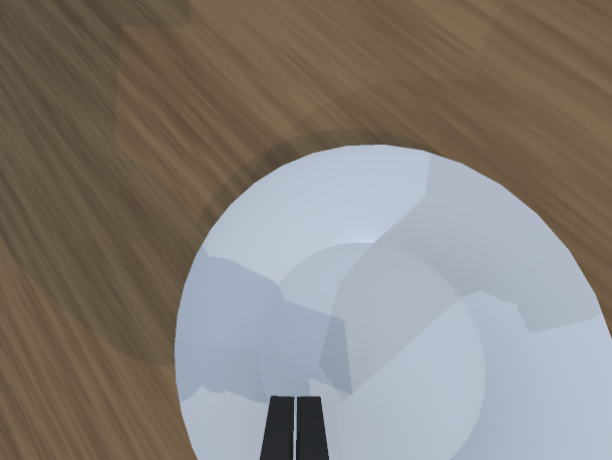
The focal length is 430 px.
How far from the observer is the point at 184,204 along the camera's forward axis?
0.20 m

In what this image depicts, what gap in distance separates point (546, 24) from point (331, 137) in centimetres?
7.9

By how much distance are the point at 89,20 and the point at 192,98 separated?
0.298 ft

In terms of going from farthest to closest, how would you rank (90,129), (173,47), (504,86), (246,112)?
(90,129) > (173,47) > (246,112) > (504,86)

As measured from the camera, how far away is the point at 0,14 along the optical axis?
270 mm

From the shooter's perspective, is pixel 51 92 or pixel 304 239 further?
pixel 51 92

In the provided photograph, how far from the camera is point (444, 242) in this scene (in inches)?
5.42

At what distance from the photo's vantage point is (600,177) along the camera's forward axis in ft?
0.42

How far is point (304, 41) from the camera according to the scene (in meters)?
0.18

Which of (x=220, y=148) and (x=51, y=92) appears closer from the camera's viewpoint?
(x=220, y=148)

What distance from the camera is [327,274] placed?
15.9 cm

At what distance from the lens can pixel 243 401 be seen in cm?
16.6

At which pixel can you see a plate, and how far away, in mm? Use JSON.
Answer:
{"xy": [395, 323], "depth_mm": 147}

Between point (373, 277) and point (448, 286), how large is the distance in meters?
0.03

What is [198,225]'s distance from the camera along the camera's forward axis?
19.2 cm

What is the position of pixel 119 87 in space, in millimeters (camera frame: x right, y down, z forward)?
(-95, -73, 219)

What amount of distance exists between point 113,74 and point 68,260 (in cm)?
10.0

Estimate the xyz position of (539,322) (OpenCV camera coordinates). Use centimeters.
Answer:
(6.7, 2.7, 12.2)
